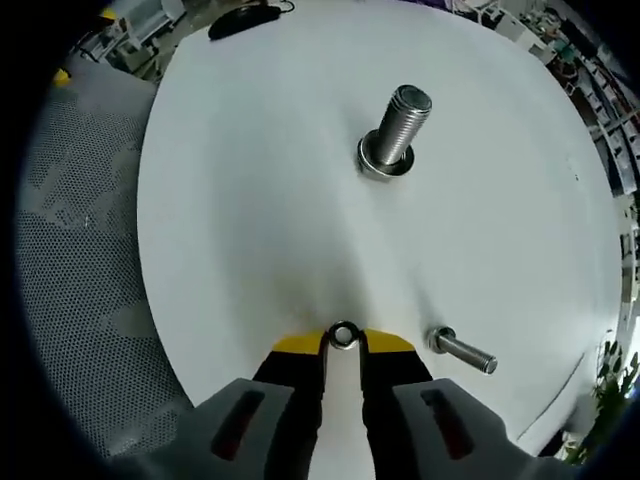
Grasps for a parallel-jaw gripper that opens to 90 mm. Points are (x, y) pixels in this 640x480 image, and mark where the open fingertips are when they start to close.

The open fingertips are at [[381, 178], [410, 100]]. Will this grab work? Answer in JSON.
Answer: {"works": true}

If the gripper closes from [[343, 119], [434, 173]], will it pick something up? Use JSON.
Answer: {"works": true}

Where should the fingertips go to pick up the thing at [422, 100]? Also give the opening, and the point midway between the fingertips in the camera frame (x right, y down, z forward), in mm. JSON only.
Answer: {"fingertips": [[360, 115], [428, 158]], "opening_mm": 44, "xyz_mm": [33, -56, 102]}

